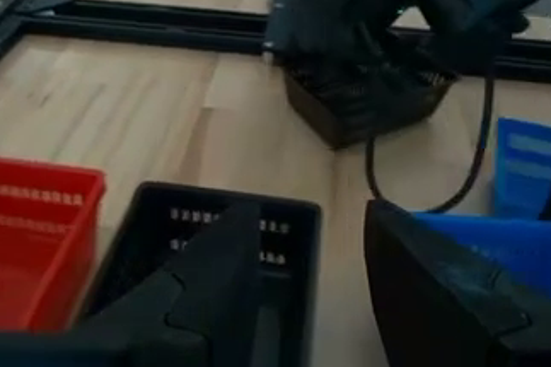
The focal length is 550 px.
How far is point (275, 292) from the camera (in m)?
0.35
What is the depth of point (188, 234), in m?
0.36
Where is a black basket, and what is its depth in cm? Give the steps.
Location: (340, 96)
Opposite edges: (292, 105), (432, 112)
Size in the image = √((432 - 292)² + (112 - 105)²) = 140 px
Real size ≈ 13.9 cm
Depth = focal length × real size / size in the image = 550 × 13.9 / 140 = 54.6 cm
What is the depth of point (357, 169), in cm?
52.4
